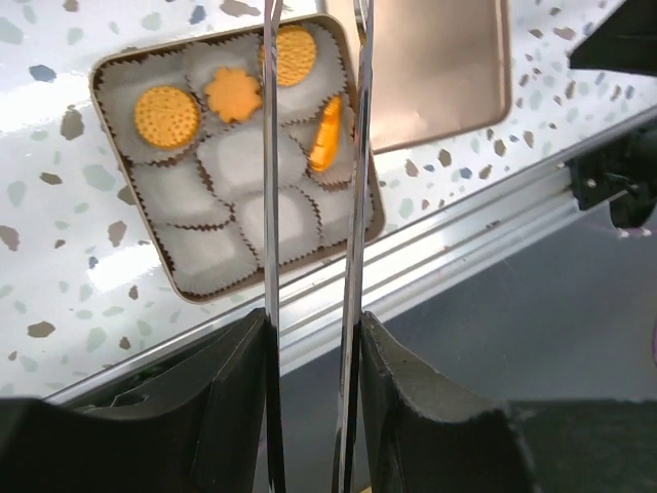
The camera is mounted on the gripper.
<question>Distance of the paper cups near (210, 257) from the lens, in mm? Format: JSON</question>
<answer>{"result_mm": 359}</answer>
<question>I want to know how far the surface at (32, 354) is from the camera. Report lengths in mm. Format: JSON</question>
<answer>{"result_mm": 332}</answer>
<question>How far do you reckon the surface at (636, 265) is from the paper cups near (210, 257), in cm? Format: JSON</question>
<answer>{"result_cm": 57.5}</answer>
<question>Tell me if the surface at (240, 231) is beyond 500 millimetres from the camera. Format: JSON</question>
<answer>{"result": false}</answer>
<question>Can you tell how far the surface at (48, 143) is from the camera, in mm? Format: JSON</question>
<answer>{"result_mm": 299}</answer>
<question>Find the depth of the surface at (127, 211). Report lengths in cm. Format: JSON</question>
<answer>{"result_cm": 32.9}</answer>
